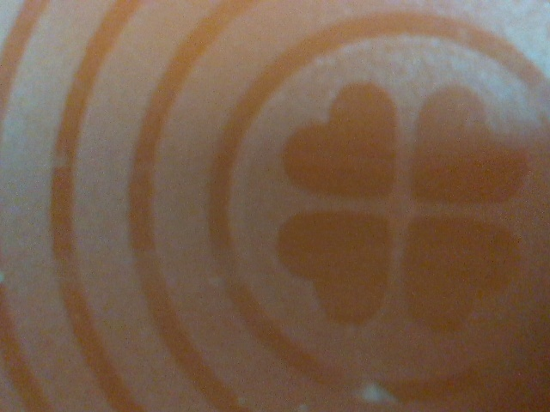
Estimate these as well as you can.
depth at the spot at (x=204, y=293): 47 mm
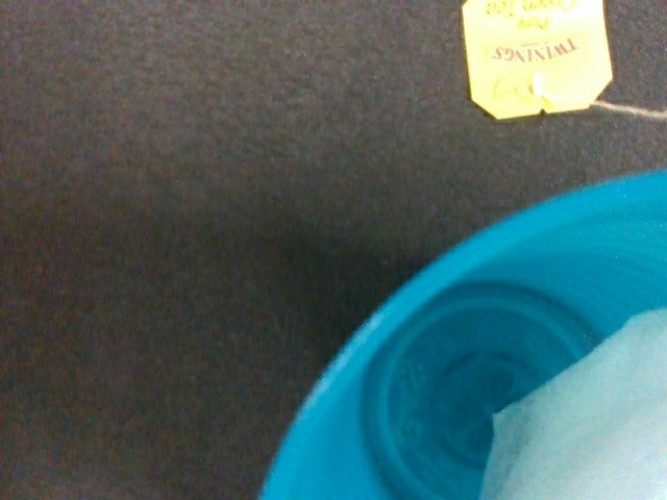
depth at the spot at (x=577, y=41): 132 mm
